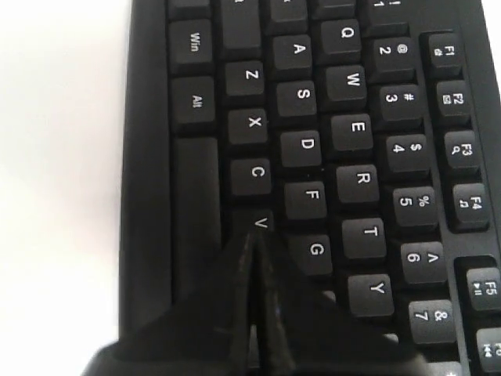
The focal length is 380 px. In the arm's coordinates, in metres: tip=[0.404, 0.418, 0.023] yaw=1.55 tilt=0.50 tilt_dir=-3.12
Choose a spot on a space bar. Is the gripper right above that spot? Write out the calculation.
Space bar: at (196, 211)
Spot straight below the gripper: (254, 275)
Error right in the image ≈ -0.021 m
Error up in the image ≈ 0.021 m
Image right, in the arm's axes = (cos(yaw), sin(yaw)) = (cos(1.55), sin(1.55)) = (0.021, 1.000)
Image up, in the arm's axes = (-sin(yaw), cos(yaw)) = (-1.000, 0.021)
Move = error right × image right + error up × image up = -0.021 × (0.021, 1.000) + 0.021 × (-1.000, 0.021) = (-0.021, -0.021) m
Target = tip + move = (0.404, 0.418) + (-0.021, -0.021) = (0.383, 0.397) m
Distance to move = √((-0.021)² + (-0.021)²) = 0.030 m
Lined up (within 0.02 m)? 0.030 ≥ 0.02, so no
